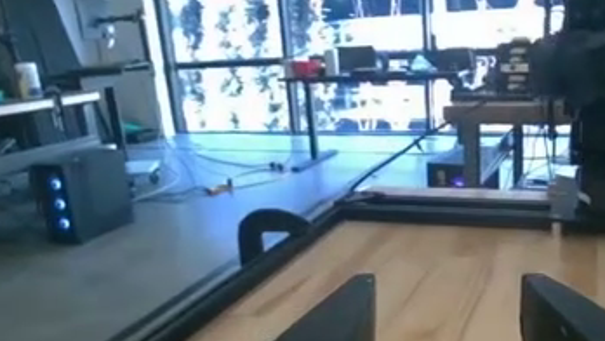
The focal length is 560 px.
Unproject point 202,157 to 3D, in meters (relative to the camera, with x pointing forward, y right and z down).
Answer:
(5.312, -0.868, -0.110)

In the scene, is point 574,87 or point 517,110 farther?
point 517,110

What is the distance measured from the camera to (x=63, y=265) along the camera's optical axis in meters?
3.367

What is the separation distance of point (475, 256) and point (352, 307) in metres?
0.600

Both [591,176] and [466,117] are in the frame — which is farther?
[466,117]

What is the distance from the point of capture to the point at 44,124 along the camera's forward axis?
3946 mm

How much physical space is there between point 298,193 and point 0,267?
1791 mm

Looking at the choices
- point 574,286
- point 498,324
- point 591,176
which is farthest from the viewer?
point 591,176

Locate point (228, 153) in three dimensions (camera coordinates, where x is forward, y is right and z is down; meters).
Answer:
(5.335, -0.643, -0.143)

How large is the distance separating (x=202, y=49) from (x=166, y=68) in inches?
17.00

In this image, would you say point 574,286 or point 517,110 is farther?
point 517,110

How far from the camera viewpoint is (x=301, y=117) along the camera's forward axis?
5252mm

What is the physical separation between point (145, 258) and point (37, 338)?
853 mm

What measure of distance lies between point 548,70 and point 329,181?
3766 mm

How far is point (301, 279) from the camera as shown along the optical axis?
0.649 m

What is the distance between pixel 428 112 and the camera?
4630 millimetres

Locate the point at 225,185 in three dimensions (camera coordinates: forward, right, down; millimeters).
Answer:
(4448, -564, 118)

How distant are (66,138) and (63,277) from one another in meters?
1.202

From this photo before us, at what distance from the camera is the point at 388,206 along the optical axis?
2.744 feet

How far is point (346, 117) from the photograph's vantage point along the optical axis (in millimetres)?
5010

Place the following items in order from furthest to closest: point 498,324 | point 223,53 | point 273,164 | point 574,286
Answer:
point 223,53, point 273,164, point 574,286, point 498,324

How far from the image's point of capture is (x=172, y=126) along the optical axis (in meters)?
5.785

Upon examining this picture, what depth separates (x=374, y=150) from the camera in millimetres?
4921
